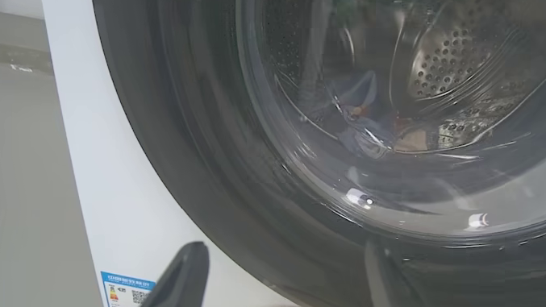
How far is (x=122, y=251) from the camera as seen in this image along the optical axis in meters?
0.425

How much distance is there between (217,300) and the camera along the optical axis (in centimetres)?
44.9

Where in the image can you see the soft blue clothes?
[364,130]

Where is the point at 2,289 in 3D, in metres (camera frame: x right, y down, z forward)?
(-0.366, 0.185, 0.537)

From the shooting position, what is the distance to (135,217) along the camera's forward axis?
0.396 m

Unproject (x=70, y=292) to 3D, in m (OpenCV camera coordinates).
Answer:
(-0.280, 0.193, 0.549)

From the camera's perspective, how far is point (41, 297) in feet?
1.760

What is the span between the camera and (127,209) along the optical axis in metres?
0.391

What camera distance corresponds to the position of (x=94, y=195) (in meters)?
0.386

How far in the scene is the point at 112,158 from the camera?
36.0cm

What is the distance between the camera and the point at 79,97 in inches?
13.17
